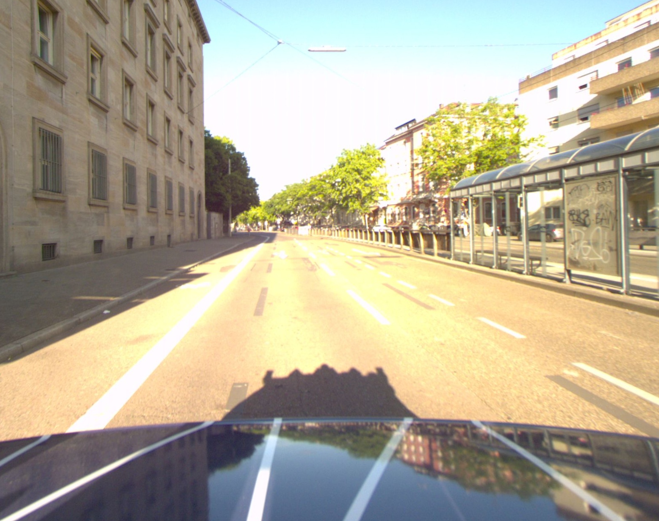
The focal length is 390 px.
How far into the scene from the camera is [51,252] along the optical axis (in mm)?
11531

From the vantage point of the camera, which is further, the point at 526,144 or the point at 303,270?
the point at 526,144

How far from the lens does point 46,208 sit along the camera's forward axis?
36.1ft

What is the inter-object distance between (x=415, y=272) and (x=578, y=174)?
17.9 ft

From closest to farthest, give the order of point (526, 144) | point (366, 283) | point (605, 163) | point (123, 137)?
point (605, 163) → point (366, 283) → point (123, 137) → point (526, 144)

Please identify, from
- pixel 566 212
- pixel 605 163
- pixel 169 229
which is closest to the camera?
pixel 605 163

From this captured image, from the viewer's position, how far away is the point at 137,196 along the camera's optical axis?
18360 millimetres

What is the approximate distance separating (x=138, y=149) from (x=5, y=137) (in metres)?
9.73

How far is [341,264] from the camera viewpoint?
1504cm

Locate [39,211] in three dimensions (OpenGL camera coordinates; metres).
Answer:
(-8.91, 1.47, -10.63)

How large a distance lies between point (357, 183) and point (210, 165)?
24243 millimetres

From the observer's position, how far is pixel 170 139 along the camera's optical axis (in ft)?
79.9

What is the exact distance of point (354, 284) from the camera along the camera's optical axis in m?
10.6

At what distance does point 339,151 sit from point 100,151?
5176 centimetres

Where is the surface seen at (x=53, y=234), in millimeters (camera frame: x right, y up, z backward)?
(-8994, 807, -11385)

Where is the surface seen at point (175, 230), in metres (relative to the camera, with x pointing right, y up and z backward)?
(-10.85, 2.08, -25.54)

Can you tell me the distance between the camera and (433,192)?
52802 millimetres

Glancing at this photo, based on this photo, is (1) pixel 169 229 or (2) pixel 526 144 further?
(2) pixel 526 144

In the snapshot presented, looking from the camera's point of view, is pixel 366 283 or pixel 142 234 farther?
pixel 142 234

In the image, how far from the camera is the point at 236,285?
10.6m

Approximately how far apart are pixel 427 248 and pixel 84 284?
1303cm

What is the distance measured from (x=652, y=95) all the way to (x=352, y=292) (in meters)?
34.1

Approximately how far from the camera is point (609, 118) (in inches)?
1254
